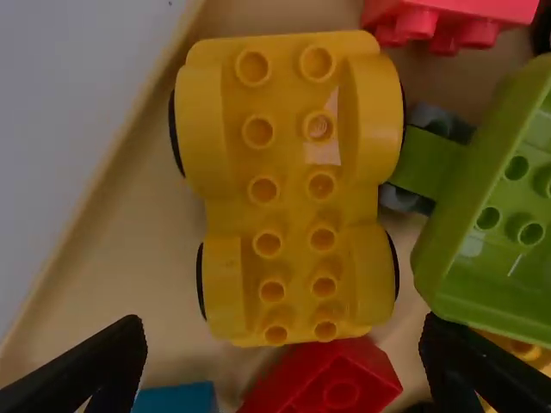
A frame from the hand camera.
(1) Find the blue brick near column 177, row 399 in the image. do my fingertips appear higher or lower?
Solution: higher
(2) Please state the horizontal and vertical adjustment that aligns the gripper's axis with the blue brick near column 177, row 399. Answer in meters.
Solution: 0.044 left; 0.059 down
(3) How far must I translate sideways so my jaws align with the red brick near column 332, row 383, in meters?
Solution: 0.018 right
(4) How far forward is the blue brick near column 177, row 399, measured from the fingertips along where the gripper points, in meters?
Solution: 0.020
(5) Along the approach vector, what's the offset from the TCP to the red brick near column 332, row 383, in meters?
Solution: 0.013
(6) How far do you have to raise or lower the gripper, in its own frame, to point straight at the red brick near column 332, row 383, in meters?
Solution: 0.039 down
